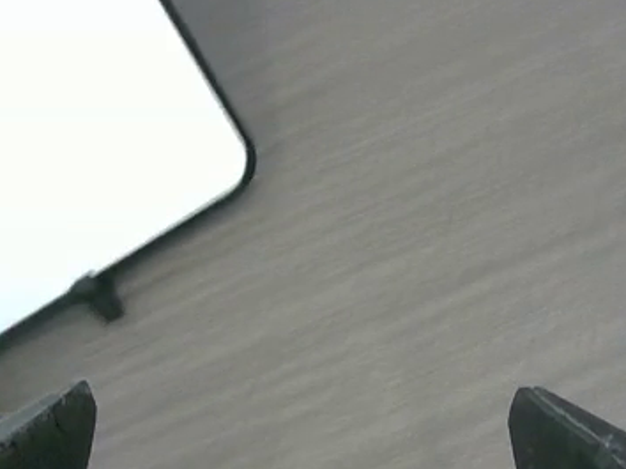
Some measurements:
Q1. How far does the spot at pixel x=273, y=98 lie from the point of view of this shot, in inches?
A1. 17.2 inches

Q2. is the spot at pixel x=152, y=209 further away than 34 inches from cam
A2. No

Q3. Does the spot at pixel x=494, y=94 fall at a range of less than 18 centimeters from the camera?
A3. No

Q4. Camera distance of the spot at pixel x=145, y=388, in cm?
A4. 36.9 centimeters

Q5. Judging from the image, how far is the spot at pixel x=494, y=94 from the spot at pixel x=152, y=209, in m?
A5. 0.200 meters

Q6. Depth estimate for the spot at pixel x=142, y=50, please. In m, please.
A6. 0.362 meters

